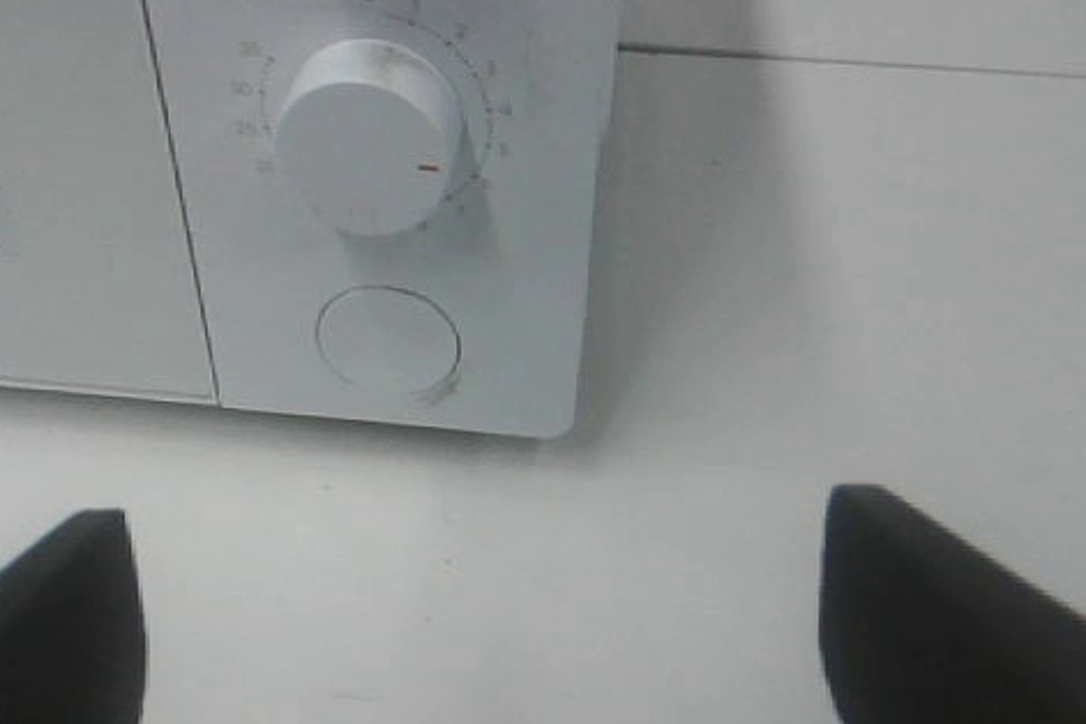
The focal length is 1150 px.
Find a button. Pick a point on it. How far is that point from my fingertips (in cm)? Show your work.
Where the fingertips would meet: pixel (465, 572), depth ≈ 12.0 cm
Button: pixel (383, 344), depth ≈ 27.6 cm
Ahead = object depth − fingertip depth = 27.6 − 12.0 = 15.6 cm
Right of the fingertips ≈ -1.9 cm
Down from the fingertips ≈ -1.4 cm
Distance = √(ahead² + right² + down²) = √(15.6² + (-1.9)² + (-1.4)²) = 15.8 cm
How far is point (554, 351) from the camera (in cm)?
27.2
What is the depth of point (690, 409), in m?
0.324
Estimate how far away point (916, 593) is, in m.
0.100
